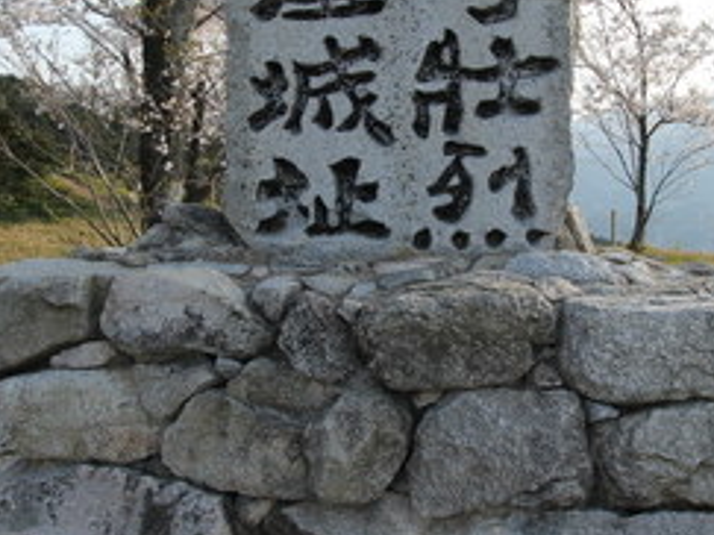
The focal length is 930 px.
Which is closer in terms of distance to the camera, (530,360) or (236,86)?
(530,360)

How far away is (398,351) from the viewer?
2627 millimetres

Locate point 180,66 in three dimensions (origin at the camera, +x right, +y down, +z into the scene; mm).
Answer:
(-1356, -1577, 7319)

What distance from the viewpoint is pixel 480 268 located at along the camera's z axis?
10.4 ft

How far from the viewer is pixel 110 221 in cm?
778

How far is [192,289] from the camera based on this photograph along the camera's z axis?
9.22 ft

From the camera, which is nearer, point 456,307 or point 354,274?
point 456,307

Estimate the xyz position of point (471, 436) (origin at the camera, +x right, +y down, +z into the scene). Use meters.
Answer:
(0.33, 0.47, 2.60)

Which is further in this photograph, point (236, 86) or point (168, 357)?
point (236, 86)

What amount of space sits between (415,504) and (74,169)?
207 inches

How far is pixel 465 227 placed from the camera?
345cm

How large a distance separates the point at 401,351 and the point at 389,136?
3.61ft

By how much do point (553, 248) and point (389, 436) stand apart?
1.22 metres

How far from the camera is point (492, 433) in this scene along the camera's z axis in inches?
102

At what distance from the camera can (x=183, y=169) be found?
288 inches

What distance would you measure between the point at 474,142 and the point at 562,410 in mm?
1181

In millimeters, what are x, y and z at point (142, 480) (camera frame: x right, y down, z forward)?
(-625, 625, 2827)

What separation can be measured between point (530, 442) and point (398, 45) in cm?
158

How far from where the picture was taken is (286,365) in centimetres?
277

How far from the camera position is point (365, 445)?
2.64m

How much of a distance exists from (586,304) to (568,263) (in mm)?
479
